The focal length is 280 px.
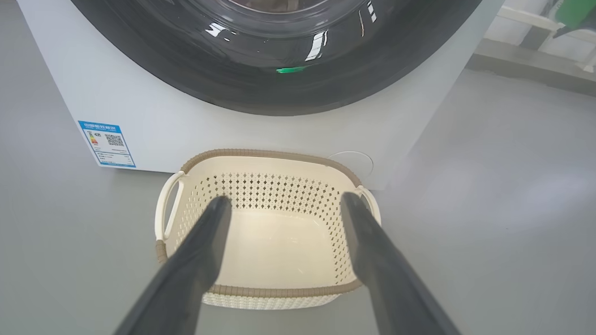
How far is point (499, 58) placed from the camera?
1.188 m

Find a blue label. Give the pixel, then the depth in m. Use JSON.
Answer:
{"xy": [107, 143], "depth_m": 0.464}

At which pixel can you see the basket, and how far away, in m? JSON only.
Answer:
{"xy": [271, 154], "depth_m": 0.453}

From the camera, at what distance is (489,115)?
0.948 metres

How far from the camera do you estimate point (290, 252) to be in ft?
1.608

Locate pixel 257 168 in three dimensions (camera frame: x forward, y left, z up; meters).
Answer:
(0.466, 0.067, -0.003)

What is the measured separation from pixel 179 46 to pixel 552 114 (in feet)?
4.509

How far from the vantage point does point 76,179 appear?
1.674ft

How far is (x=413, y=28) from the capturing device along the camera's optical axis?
0.287 meters

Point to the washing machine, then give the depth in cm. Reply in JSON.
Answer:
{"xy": [169, 124], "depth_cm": 43.3}

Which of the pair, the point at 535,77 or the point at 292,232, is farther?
the point at 535,77

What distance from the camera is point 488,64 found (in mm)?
1201

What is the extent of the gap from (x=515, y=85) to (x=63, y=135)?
63.80 inches

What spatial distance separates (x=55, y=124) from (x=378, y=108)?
2.275ft

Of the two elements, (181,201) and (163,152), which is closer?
(181,201)

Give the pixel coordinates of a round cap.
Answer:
(352,162)

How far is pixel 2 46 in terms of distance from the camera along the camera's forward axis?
2.398 ft

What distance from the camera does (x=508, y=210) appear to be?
2.113 feet

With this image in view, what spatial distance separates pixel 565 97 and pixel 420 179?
3.681 feet

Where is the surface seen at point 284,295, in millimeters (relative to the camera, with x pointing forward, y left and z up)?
(319, 14, -146)
